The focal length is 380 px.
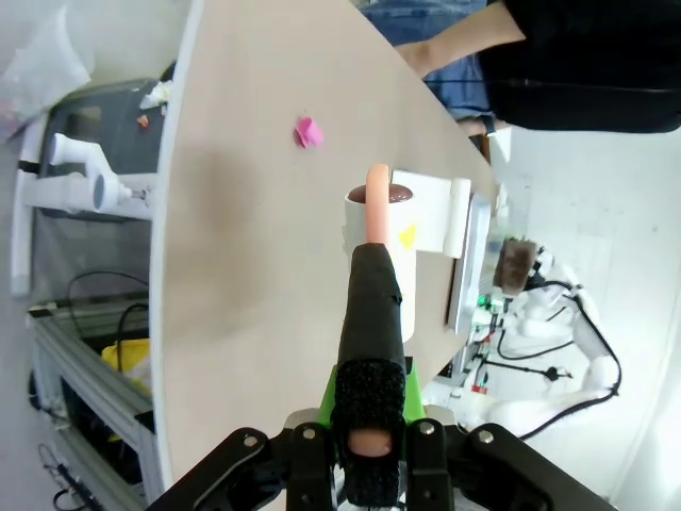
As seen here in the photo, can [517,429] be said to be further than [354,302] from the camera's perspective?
Yes

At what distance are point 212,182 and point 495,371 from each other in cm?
400.5

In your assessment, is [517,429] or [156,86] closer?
[156,86]

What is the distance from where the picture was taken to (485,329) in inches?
90.26

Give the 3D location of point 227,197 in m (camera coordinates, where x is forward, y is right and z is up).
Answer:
(0.266, -0.088, 0.057)

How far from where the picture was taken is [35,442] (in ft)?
2.418

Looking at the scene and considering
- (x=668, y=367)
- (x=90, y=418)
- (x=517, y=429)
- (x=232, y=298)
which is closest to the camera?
(x=232, y=298)

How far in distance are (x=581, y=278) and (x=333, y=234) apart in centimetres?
381.9

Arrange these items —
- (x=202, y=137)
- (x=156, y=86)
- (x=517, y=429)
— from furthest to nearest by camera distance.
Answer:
(x=517, y=429) → (x=156, y=86) → (x=202, y=137)

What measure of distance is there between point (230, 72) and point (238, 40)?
0.027 metres

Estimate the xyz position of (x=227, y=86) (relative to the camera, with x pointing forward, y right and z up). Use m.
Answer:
(0.243, -0.086, 0.135)

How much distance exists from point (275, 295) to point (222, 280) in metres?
0.066

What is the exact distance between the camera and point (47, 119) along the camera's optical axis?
2.250ft

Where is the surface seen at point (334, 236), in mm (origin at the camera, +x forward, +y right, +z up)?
(405, -14, 42)

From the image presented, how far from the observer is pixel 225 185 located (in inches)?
10.31

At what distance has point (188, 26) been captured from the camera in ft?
0.676

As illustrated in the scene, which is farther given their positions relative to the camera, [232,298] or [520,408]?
[520,408]

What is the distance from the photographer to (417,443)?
3.74 inches

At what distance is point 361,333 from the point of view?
118 mm

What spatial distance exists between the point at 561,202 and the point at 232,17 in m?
3.970

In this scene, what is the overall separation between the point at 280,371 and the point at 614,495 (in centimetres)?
480.4

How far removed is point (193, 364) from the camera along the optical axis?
0.854 ft

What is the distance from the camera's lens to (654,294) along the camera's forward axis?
2.941 meters
